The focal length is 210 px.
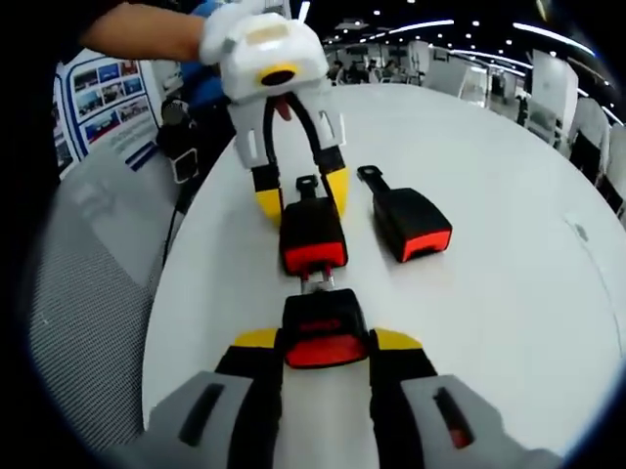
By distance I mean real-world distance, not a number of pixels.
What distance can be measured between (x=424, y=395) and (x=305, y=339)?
71 mm

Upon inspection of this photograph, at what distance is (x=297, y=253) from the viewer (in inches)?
5.83

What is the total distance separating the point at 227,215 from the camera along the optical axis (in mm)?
244

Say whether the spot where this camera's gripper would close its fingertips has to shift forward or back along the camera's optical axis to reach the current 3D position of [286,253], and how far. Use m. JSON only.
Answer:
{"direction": "forward", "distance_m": 0.022}

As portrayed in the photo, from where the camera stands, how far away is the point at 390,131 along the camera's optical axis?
372 mm

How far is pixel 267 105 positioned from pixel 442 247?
194mm

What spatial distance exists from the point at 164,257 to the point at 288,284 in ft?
0.589

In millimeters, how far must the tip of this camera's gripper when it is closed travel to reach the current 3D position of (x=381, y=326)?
38

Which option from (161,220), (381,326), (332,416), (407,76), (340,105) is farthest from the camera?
(407,76)

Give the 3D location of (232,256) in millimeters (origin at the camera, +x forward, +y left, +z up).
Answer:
(194, 89, -17)

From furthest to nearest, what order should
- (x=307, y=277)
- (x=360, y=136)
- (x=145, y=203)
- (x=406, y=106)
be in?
(x=406, y=106)
(x=360, y=136)
(x=145, y=203)
(x=307, y=277)

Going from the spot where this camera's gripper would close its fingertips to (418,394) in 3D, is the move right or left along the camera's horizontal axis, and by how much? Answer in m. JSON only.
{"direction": "right", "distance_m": 0.028}

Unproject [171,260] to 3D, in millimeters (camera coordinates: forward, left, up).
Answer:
(204, 183, -26)

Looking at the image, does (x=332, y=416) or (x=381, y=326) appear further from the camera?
(x=381, y=326)

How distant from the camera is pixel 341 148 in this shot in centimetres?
32.9

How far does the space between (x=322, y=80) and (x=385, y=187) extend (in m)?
0.136

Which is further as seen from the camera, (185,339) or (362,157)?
(362,157)

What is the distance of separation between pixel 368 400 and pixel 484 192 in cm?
27.1

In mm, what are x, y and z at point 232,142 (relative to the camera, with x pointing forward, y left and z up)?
(490, 246, 270)

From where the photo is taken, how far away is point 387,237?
172mm

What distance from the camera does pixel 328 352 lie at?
0.103 meters

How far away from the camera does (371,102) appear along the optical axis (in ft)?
2.036

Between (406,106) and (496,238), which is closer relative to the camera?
(496,238)

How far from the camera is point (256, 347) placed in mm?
82

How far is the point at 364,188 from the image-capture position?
23.9 cm

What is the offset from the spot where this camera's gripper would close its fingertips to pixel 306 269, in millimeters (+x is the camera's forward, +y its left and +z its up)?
(31, 15, 39)

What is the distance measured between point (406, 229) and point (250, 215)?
17.3 centimetres
